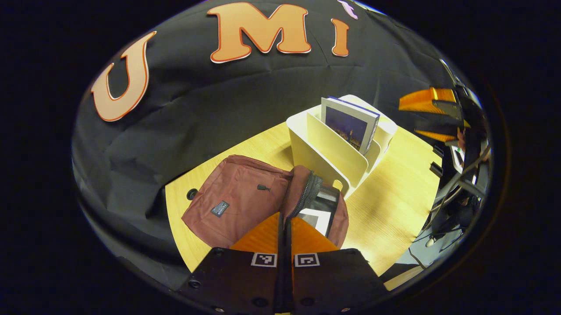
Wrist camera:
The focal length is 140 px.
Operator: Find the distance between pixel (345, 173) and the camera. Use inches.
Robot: Pixel (345, 173) sits about 15.2 inches away.
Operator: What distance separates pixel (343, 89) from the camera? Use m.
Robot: 0.702 meters or so.
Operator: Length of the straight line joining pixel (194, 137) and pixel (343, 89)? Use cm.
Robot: About 85.4 centimeters apart.
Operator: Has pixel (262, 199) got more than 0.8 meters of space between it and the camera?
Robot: Nope.
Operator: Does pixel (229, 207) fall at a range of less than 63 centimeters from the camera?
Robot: Yep.
